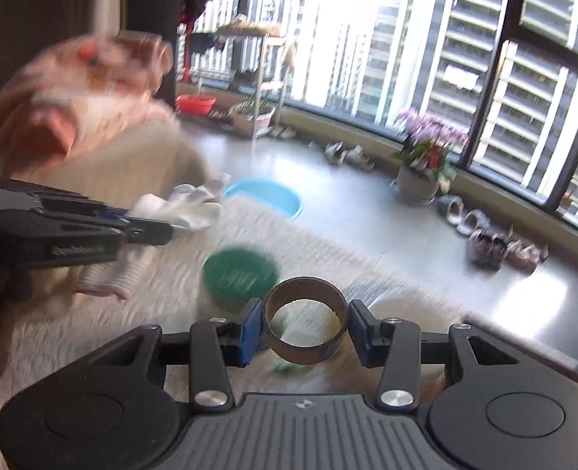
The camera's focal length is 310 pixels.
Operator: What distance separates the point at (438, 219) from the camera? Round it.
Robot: 1.7 metres
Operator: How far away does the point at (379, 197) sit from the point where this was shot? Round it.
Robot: 1.8 metres
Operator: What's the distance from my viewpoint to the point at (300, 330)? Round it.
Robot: 0.3 metres
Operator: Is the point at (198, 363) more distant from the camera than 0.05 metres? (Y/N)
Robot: Y
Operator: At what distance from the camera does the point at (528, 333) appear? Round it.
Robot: 1.0 metres
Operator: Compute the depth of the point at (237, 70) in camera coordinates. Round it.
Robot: 2.1 metres
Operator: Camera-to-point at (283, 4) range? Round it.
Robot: 2.0 metres
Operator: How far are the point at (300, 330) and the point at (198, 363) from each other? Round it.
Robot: 0.3 metres
